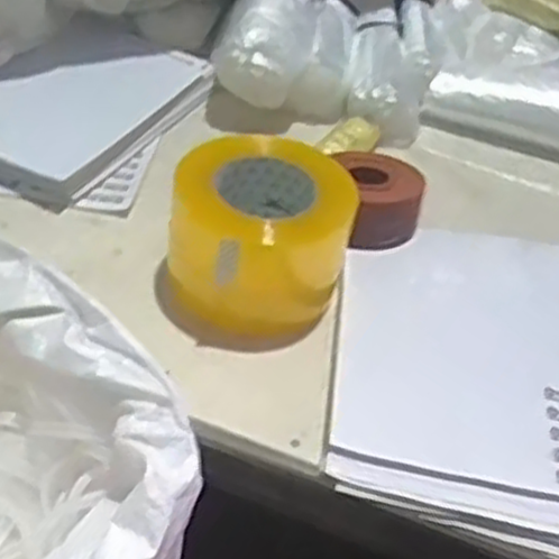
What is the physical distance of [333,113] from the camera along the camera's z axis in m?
0.927

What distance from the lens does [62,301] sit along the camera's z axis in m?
0.514

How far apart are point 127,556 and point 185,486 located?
0.046 metres

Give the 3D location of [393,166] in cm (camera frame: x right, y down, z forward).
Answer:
(10.0, -9.9, 77.8)

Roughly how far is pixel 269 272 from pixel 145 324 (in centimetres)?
10.4

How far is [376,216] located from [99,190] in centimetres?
25.2

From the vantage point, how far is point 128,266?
0.703 m

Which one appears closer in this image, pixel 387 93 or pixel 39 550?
pixel 39 550

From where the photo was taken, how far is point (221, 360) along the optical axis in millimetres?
641

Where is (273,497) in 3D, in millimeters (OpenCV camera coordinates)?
(-4, 160, 620)

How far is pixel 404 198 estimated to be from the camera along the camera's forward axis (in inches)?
28.63

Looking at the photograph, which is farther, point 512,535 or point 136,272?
point 136,272

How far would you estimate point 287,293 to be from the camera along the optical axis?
26.38 inches

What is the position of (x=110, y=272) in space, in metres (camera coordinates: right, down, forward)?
(-0.139, -0.006, 0.697)

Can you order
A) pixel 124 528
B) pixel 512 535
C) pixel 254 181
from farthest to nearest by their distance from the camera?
1. pixel 254 181
2. pixel 512 535
3. pixel 124 528

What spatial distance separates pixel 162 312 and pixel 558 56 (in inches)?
22.72

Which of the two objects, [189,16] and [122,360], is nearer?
[122,360]

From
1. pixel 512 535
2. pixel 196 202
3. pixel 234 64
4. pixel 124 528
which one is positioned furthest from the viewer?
pixel 234 64

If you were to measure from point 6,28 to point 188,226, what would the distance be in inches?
15.25

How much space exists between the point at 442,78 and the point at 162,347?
19.11 inches

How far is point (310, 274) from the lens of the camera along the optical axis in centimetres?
67.3

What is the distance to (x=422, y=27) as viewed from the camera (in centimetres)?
100.5

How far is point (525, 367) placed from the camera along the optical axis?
2.430 ft
